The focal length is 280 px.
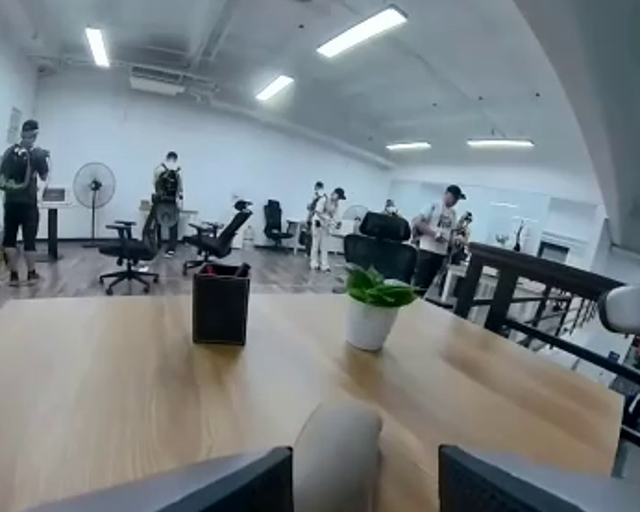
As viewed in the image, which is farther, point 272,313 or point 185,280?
point 185,280

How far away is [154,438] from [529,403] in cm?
55.4

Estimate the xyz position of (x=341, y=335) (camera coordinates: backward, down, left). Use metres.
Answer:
(-0.554, 0.163, -0.041)

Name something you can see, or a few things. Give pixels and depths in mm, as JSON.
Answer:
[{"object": "case", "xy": [337, 474], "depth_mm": 173}, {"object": "small potted plant", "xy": [376, 304], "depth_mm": 467}, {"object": "black pen holder", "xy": [219, 304], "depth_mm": 437}]

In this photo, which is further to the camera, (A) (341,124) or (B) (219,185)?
(A) (341,124)

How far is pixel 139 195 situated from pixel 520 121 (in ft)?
21.742

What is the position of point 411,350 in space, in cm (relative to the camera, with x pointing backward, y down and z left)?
(-52.4, 19.2, -18.5)

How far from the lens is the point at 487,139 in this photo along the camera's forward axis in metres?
4.134

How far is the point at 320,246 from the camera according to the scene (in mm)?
5044

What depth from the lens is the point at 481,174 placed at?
4.863 metres

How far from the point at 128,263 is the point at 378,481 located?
127.58 inches

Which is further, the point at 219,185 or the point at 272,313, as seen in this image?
the point at 219,185

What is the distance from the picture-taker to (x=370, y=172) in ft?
21.289

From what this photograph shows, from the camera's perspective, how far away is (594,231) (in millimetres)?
3379

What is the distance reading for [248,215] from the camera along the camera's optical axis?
363.6 centimetres

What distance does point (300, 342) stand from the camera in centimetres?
49.7

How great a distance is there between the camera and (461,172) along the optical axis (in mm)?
5172

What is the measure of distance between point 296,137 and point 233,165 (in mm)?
1453
